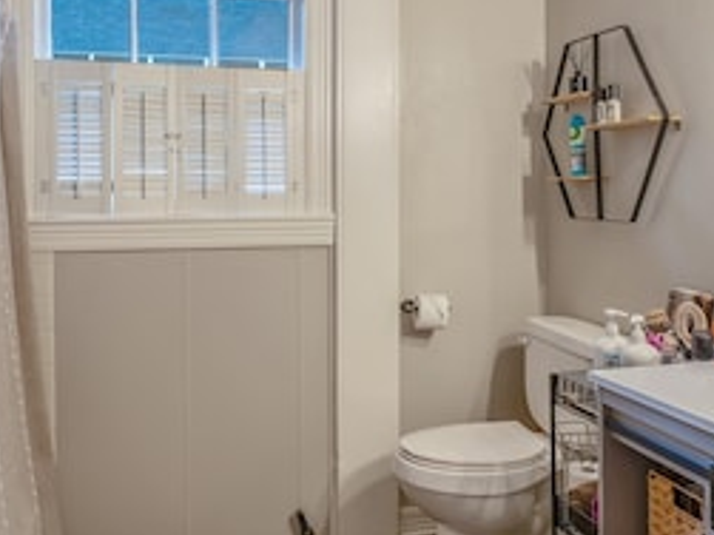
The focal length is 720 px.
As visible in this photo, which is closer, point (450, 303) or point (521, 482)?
point (521, 482)

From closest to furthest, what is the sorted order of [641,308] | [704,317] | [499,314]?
[704,317]
[641,308]
[499,314]

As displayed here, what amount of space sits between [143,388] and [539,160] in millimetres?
1574

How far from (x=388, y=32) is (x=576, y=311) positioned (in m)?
1.14

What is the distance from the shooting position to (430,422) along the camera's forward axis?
8.51ft

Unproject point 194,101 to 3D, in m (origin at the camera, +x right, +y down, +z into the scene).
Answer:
(-0.54, -0.55, 2.30)

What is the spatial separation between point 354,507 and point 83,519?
87 cm

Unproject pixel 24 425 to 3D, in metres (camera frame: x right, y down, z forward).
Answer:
(-0.88, 0.41, 1.91)

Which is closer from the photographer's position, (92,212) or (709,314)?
(709,314)

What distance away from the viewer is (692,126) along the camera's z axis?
1.98 m

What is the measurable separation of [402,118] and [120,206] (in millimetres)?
992

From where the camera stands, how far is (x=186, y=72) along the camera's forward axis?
228 cm

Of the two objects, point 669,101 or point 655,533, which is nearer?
point 655,533

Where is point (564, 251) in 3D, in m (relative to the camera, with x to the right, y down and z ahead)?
(0.72, -0.07, 2.56)

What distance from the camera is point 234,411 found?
241cm

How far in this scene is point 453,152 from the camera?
2540 mm

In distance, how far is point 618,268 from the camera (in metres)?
2.29

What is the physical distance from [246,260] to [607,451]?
129cm

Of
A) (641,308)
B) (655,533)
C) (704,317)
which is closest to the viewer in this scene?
(655,533)

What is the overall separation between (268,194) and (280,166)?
10 centimetres

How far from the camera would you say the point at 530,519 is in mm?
2145

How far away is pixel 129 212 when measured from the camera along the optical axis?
2275mm

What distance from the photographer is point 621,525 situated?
1537 millimetres
